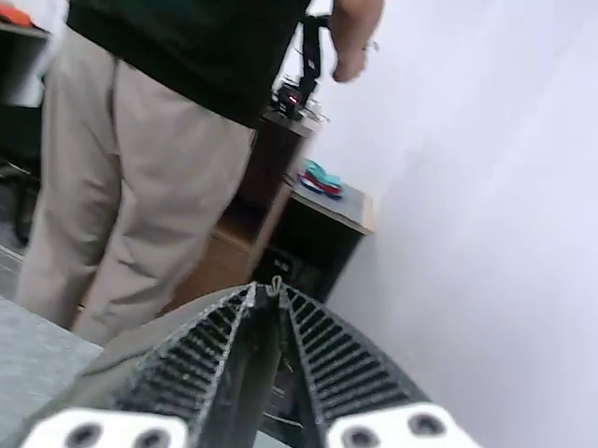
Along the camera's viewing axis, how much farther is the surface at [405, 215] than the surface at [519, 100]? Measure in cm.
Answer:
The surface at [405, 215] is farther by 31.8 centimeters.
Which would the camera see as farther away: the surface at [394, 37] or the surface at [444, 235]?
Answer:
The surface at [394, 37] is the more distant one.
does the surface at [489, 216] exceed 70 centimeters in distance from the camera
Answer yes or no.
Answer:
yes
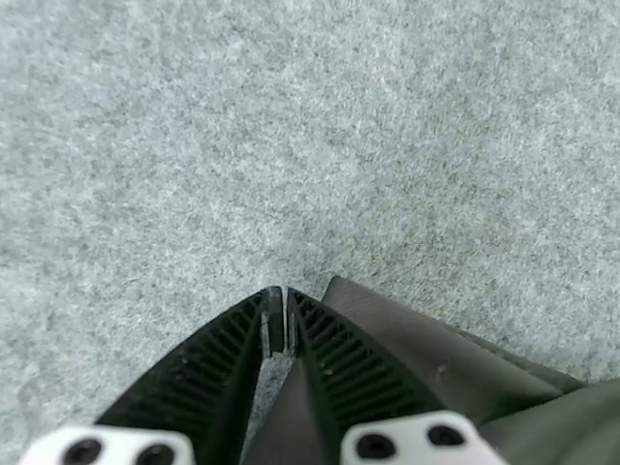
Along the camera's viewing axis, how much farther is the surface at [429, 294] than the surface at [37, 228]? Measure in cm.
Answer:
The surface at [429, 294] is farther by 3.8 centimeters.
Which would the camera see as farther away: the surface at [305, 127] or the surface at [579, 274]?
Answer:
The surface at [579, 274] is the more distant one.
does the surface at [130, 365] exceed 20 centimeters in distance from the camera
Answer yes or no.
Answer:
no
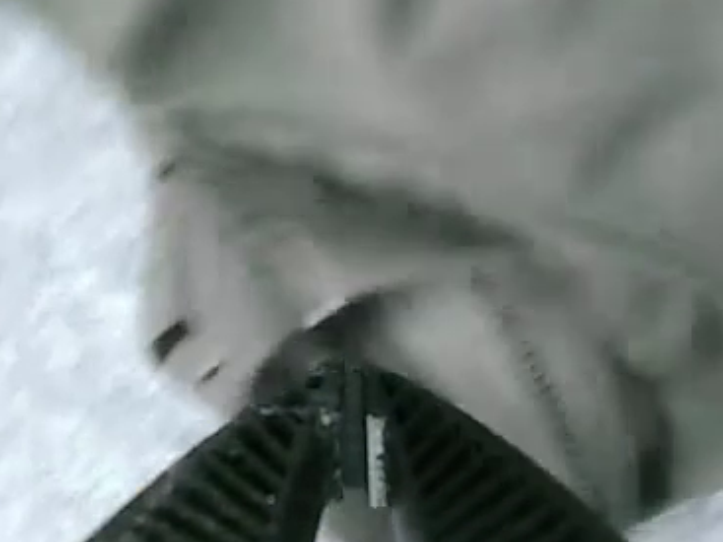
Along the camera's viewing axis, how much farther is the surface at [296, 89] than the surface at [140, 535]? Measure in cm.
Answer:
The surface at [296, 89] is farther by 5.0 centimeters.
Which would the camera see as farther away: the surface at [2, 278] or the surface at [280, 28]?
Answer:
The surface at [2, 278] is the more distant one.
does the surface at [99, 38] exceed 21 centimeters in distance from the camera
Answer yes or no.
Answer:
no
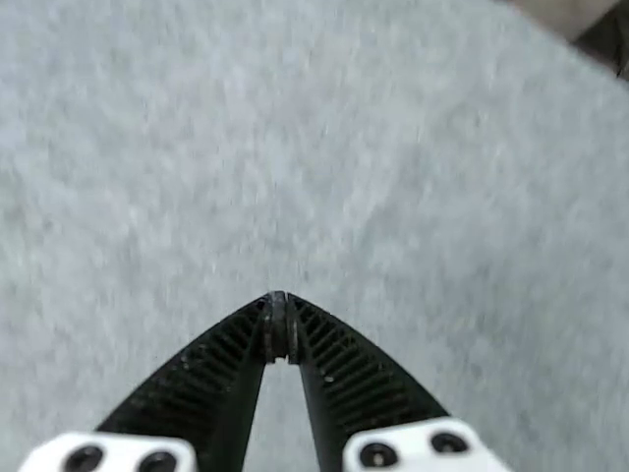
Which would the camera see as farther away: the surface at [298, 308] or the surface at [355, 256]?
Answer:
The surface at [355, 256] is the more distant one.
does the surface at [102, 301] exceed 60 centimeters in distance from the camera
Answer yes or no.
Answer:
no
